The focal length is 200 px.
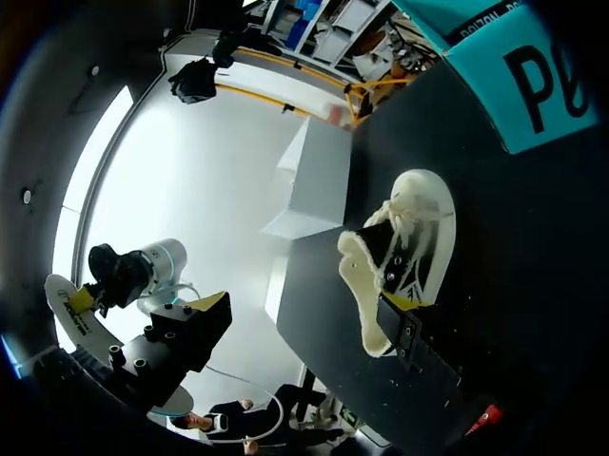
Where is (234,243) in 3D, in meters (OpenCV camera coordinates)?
(-0.575, 0.146, 1.543)

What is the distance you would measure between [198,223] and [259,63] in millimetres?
1760

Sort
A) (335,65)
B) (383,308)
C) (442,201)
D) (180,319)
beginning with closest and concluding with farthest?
(180,319), (383,308), (442,201), (335,65)

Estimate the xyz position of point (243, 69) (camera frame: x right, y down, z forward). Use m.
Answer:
(-0.678, -1.678, 1.602)

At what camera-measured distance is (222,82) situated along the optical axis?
69.68 inches

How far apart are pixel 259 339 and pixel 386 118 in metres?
1.773

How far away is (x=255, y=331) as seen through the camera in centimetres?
150.9

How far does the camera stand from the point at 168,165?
4.617 ft

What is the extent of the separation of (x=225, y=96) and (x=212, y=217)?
1.288 m

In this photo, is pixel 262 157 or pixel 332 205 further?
pixel 262 157

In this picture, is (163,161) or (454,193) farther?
(163,161)

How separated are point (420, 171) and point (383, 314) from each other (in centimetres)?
20.7

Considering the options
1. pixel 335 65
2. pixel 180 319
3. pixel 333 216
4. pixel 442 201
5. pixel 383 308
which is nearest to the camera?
pixel 180 319

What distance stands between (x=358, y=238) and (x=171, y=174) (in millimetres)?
1772

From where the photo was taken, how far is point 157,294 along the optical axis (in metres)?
0.328

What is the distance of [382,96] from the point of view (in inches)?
63.25

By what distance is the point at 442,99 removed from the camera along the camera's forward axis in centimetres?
23.5

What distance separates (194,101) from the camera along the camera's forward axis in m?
1.129

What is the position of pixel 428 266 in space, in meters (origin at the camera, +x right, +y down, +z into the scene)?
(0.139, 0.046, 0.194)

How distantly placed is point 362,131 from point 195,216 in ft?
4.693

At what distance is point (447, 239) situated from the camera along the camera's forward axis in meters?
0.194

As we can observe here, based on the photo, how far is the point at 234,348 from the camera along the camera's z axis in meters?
1.414

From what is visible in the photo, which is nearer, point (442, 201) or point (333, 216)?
point (442, 201)
